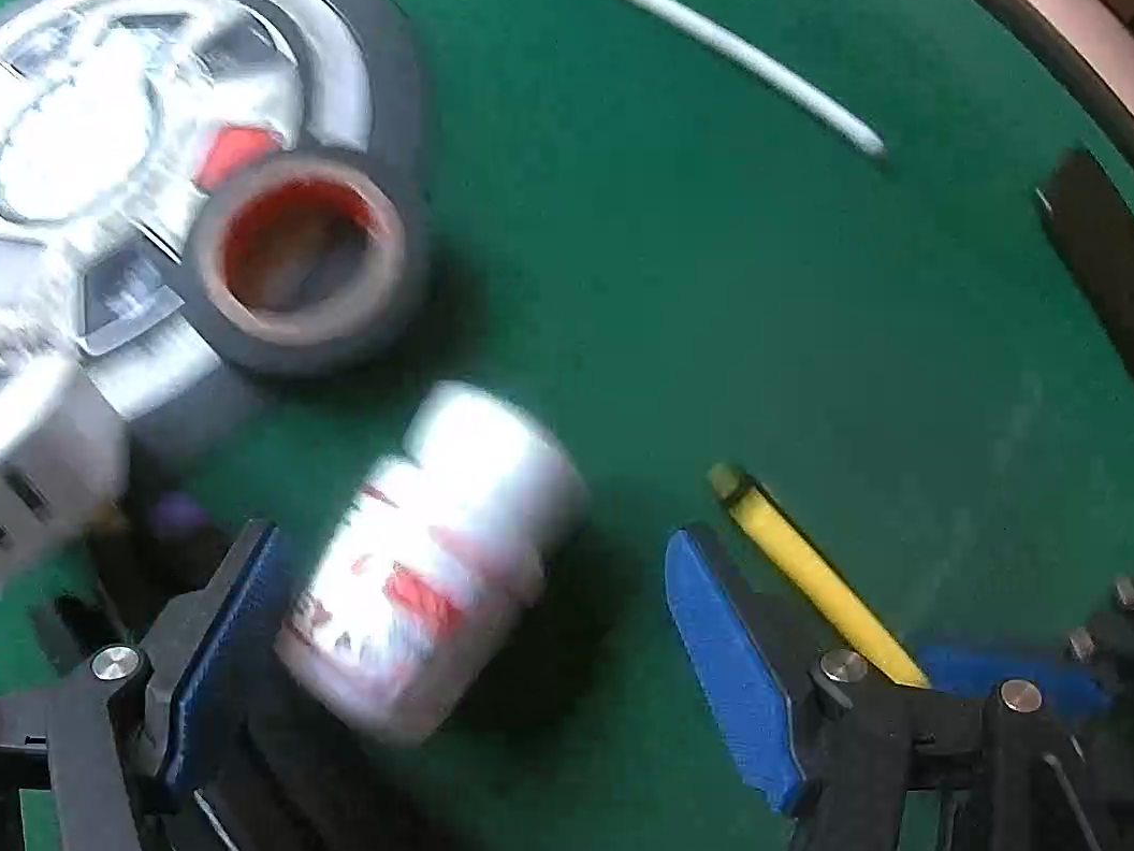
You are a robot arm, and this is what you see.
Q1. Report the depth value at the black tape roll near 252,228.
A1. About 153 mm.

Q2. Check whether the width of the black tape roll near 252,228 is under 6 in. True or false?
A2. True.

